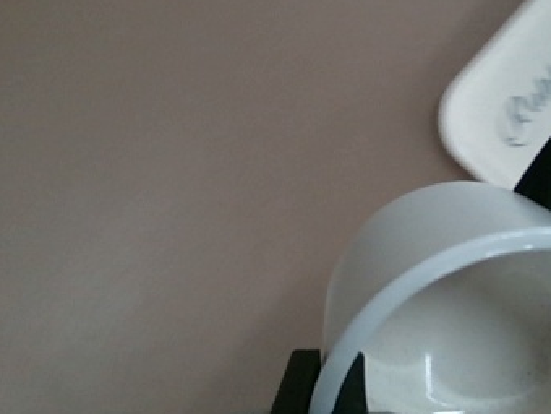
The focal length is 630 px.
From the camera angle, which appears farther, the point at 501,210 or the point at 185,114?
the point at 185,114

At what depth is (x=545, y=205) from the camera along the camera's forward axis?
6.79 inches

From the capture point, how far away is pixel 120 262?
0.420 metres

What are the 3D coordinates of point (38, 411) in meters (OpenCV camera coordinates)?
(-0.152, 0.132, 0.442)

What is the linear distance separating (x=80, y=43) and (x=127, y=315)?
174mm

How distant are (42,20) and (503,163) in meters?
0.298

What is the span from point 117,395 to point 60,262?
0.095m

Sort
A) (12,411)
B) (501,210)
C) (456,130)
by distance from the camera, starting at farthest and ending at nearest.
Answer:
(12,411) > (456,130) > (501,210)

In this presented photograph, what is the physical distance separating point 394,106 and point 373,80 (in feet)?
0.069

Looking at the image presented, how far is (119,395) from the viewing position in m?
0.435

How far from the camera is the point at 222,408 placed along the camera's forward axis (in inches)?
16.93

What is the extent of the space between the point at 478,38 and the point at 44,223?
0.975 feet

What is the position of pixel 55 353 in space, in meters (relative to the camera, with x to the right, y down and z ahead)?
(-0.139, 0.093, 0.434)

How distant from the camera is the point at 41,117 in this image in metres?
0.409

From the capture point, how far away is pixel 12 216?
421 mm

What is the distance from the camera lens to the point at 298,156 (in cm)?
39.8

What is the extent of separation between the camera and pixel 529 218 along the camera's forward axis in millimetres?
132

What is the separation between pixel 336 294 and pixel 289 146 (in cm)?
23.9

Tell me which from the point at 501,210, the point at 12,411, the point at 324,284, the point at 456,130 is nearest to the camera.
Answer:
the point at 501,210

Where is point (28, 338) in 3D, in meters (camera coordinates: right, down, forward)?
(-0.156, 0.083, 0.434)

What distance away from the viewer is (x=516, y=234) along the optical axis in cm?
12.2

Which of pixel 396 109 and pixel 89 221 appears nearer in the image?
pixel 396 109

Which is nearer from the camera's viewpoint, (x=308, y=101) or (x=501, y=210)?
(x=501, y=210)
